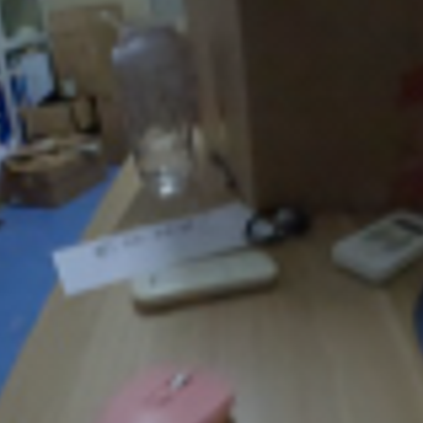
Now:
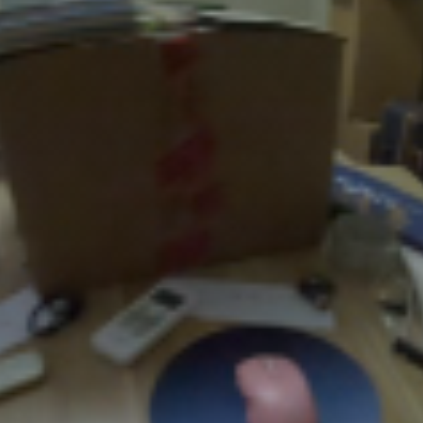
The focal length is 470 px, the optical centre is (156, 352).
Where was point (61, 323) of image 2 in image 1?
[286, 236]
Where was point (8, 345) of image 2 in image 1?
[220, 248]
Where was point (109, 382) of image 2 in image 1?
[359, 297]
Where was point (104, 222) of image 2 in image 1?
[344, 131]
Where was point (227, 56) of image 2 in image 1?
out of view
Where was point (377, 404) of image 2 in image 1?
out of view
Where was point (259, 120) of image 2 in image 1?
out of view
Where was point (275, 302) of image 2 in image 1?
out of view
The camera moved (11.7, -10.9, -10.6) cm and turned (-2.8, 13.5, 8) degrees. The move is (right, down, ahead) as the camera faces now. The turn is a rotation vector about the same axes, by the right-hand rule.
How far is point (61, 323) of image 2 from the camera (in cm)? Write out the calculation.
Same point in image 1: (286, 236)
Lens distortion: too large to triangulate
Depth by eye ≈ 54.5 cm
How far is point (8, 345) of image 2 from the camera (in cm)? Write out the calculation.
Same point in image 1: (220, 248)
Lens distortion: too large to triangulate
Depth by eye ≈ 53.3 cm
